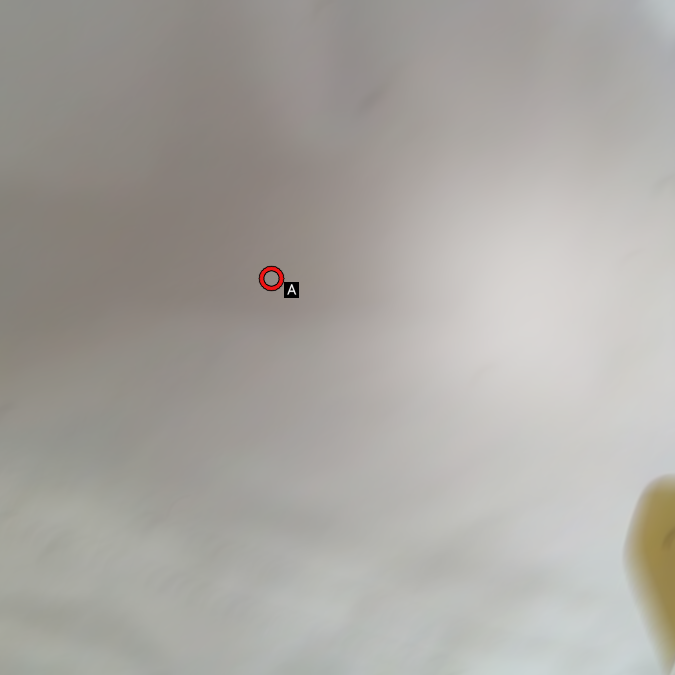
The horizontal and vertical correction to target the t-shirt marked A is 0.002 m left and 0.020 m up.
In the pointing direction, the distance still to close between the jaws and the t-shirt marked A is 0.032 m.
